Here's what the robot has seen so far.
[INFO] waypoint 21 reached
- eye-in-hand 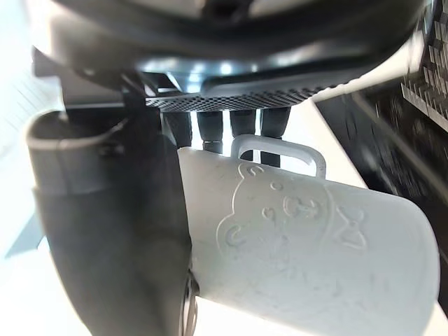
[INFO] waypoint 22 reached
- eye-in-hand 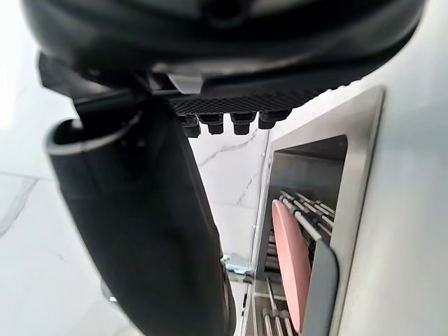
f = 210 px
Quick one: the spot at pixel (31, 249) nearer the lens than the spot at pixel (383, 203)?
No.
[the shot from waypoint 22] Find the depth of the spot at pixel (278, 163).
Approximately 42.8 cm.
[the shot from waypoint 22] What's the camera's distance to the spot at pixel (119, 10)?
Approximately 4.0 cm.
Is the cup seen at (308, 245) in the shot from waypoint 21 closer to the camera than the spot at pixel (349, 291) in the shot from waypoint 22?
Yes.
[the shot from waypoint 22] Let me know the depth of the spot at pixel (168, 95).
Approximately 6.1 cm.
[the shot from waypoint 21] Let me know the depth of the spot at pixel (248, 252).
Approximately 7.3 cm.
